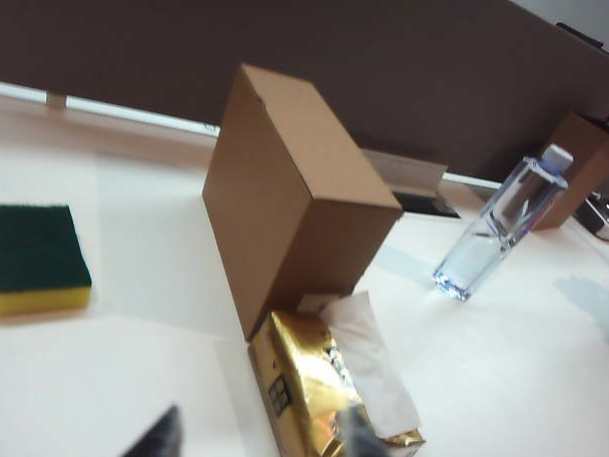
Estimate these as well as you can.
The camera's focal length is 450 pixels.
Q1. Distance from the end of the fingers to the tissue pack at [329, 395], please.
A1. roughly 270 millimeters

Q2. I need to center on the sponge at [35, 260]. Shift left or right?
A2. Hmm, left.

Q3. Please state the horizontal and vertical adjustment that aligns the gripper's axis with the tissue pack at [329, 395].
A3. It's 24 millimeters right and 195 millimeters down in the gripper's frame.

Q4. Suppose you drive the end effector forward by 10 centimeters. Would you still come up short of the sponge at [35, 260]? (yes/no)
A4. Yes

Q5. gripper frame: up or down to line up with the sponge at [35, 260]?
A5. For pointing at the sponge at [35, 260], the required vertical shift in the tool frame is down.

